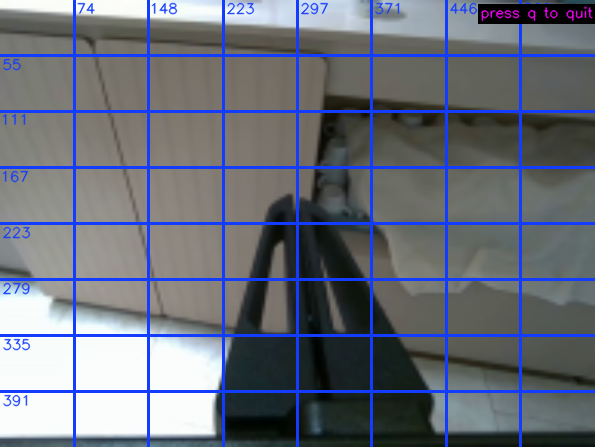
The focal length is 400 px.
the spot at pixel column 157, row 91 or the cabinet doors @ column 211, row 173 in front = The spot at pixel column 157, row 91
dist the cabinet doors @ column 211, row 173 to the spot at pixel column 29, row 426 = 85 cm
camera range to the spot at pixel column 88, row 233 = 99 cm
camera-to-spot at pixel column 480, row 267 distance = 95 cm
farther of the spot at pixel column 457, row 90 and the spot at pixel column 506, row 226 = The spot at pixel column 506, row 226
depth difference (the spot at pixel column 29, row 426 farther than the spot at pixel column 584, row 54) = 38 cm
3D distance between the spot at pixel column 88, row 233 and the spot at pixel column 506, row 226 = 100 cm
